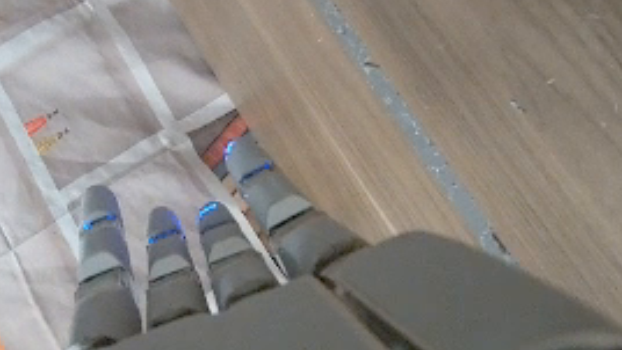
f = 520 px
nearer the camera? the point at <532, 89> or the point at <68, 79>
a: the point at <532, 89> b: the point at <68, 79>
a: the point at <532, 89>
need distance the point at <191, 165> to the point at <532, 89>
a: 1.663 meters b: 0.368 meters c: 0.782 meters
b: 0.368 meters
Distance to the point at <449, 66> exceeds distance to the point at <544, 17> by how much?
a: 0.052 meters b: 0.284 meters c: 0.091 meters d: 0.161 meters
a: 0.052 meters
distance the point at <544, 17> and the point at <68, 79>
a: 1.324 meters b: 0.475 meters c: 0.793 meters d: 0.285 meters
b: 0.475 meters
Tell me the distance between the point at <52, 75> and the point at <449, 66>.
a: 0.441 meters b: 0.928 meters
a: 0.441 meters
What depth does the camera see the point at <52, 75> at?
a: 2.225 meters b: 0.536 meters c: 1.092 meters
b: 0.536 meters
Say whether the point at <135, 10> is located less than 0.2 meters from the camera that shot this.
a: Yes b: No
b: No
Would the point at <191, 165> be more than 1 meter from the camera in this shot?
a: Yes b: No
b: No
